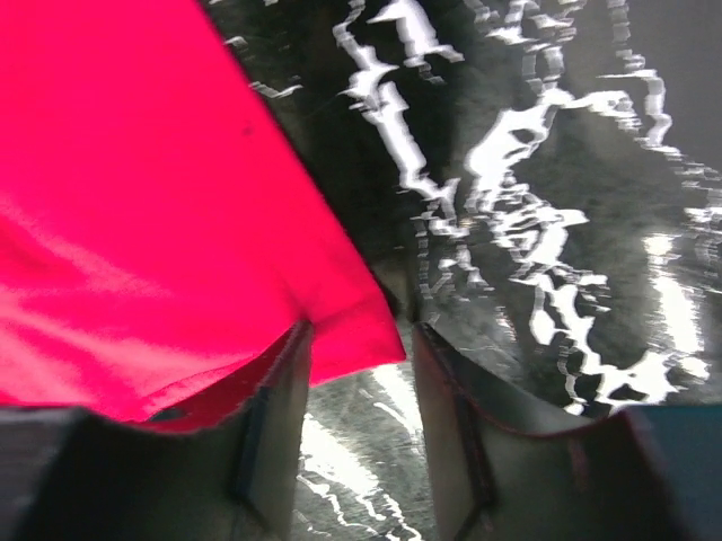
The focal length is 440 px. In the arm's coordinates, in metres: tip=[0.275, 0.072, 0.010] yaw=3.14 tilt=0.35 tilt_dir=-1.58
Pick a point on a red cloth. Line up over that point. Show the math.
Red cloth: pixel (172, 237)
Going straight down, the gripper lands at: (360, 331)
Gap right in the picture ≈ -0.054 m
Gap up in the picture ≈ 0.038 m
Picture right, in the arm's axes = (cos(yaw), sin(yaw)) = (cos(3.14), sin(3.14)) = (-1.000, 0.002)
Picture up, in the arm's axes = (-sin(yaw), cos(yaw)) = (-0.002, -1.000)
Move = gap right × picture right + gap up × picture up = -0.054 × (-1.000, 0.002) + 0.038 × (-0.002, -1.000) = (0.054, -0.038) m
Goal = tip + move = (0.275, 0.072) + (0.054, -0.038) = (0.329, 0.034) m
Distance to move = √(0.054² + (-0.038)²) = 0.066 m
Lined up already (within 0.02 m)? 0.066 ≥ 0.02, so no
